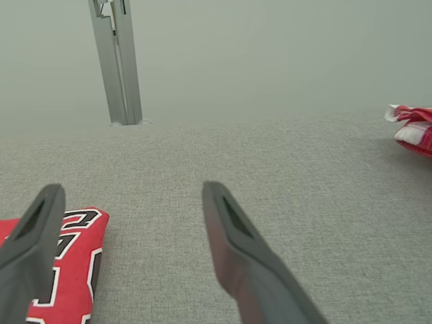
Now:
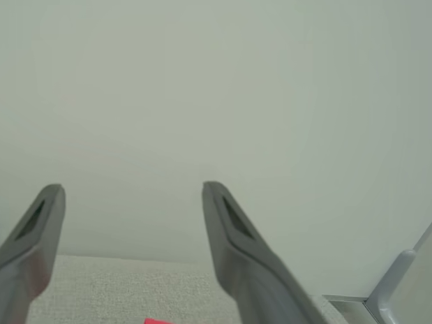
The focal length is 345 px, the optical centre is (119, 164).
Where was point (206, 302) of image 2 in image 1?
[381, 118]
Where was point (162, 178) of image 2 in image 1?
[307, 63]
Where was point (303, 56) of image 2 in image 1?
out of view
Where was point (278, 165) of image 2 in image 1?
out of view
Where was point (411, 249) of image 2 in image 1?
out of view
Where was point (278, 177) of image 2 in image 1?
out of view
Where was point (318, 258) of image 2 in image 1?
out of view
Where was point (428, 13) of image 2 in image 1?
out of view
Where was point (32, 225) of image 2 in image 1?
on the gripper
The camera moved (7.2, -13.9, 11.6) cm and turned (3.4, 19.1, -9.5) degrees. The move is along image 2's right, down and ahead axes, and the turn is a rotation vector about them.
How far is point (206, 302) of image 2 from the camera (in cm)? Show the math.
Same point in image 1: (381, 118)
Lens distortion: too large to triangulate
Depth by eye ≈ 37.6 cm
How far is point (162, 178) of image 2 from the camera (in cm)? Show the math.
Same point in image 1: (307, 63)
Lens distortion: small
Corrected for the turn = (307, 63) rotated by (-3.4, -19.1, 9.5) degrees = (186, 114)
Shift in y = 114 − 178 = -64 px
Pixels from centre = 114 − 164 = -50 px
Depth = (focal length × move down − pixels from centre × move ahead) / shift = (345 × (-13.9) − (-50) × 11.6) / (-64) = (-4795.5 − (-580)) / (-64) = -4215.5 / (-64) = 65.9 cm
